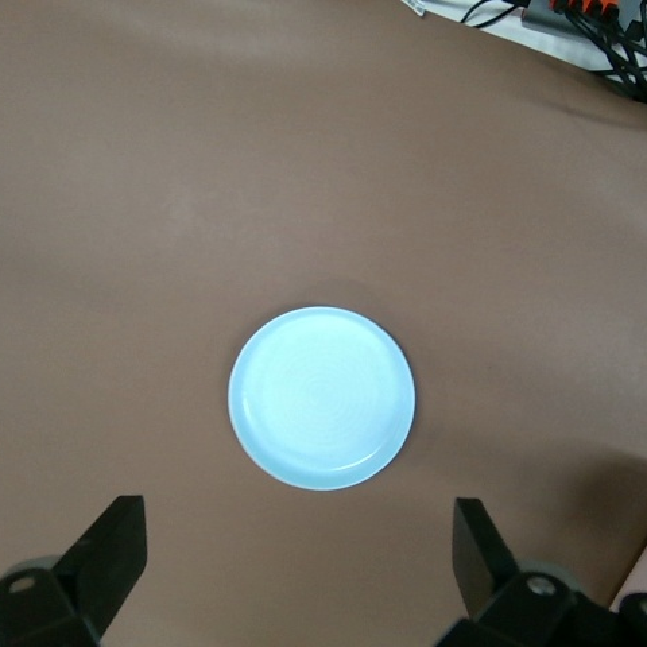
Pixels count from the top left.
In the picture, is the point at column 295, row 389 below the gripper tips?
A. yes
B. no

B

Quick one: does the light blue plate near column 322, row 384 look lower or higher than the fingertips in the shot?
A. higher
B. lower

A

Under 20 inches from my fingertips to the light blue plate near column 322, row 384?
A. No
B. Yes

B

